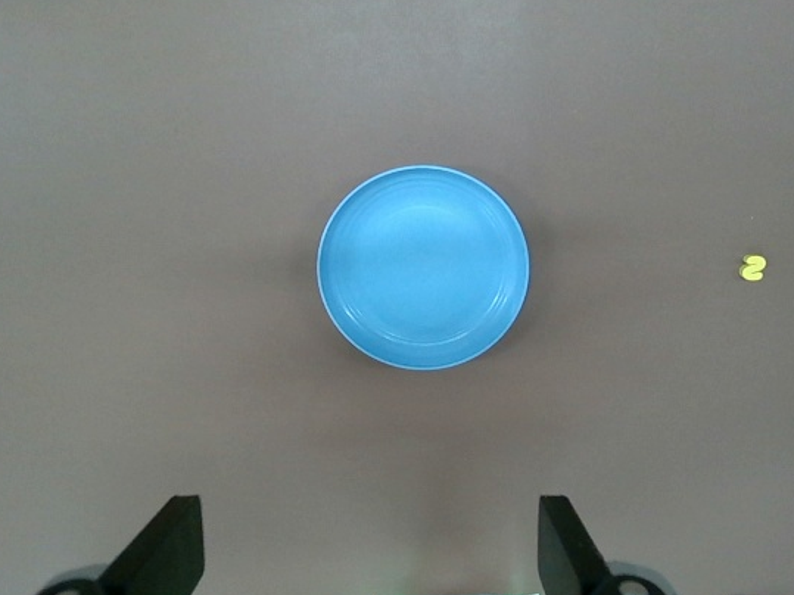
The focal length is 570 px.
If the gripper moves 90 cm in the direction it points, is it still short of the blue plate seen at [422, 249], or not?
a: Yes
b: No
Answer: b
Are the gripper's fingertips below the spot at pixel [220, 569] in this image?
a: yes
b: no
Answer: b
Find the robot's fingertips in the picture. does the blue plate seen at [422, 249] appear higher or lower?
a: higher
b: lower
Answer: a
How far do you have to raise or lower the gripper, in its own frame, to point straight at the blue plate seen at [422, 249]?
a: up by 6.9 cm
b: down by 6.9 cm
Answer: a
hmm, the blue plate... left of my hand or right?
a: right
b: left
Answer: a
